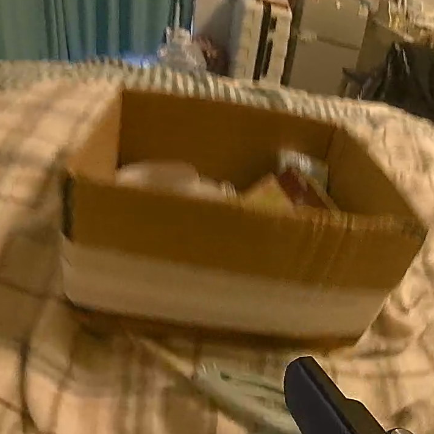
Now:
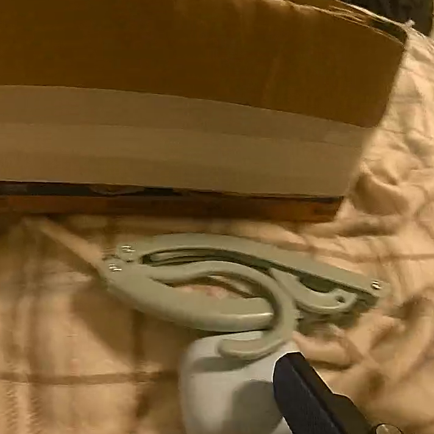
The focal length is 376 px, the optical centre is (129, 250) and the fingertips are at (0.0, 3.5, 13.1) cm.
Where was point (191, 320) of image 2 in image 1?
[250, 422]
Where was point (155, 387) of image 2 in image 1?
out of view
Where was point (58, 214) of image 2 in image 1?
[157, 335]
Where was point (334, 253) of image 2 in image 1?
[350, 373]
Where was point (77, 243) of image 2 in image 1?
[171, 358]
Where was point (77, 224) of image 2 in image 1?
[171, 343]
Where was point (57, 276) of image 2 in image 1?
[156, 381]
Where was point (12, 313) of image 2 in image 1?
[120, 405]
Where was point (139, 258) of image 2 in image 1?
[217, 376]
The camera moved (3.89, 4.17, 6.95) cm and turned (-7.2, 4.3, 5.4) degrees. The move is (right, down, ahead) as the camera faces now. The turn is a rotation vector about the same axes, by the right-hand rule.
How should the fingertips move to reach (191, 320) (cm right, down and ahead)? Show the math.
In image 1: (250, 422)
Lens distortion: too large to triangulate
Depth by eye ≈ 13.8 cm
Right of the camera = (x − centre x) × depth ÷ focal length = (191 − 129) × 13.8 ÷ 376 = 2.3 cm
Down from the camera = (y − centre y) × depth ÷ focal length = (320 − 250) × 13.8 ÷ 376 = 2.6 cm
From the fingertips = (right, down, depth) − fingertips = (2.3, 2.6, 13.8) − (0.0, 3.5, 13.1) = (2.3, -0.9, 0.7) cm
Would closing now pinch that exact spot? maybe
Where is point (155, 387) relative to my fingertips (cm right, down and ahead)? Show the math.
In image 1: out of view, so can't triangulate
Depth by eye ≈ 14.2 cm
Right of the camera ≈ 1.0 cm
Down from the camera ≈ 5.4 cm
From the fingertips = (right, down, depth) − fingertips = (1.0, 5.4, 14.2) − (0.0, 3.5, 13.1) = (1.0, 1.9, 1.1) cm
Would closing now pinch that exact spot? no
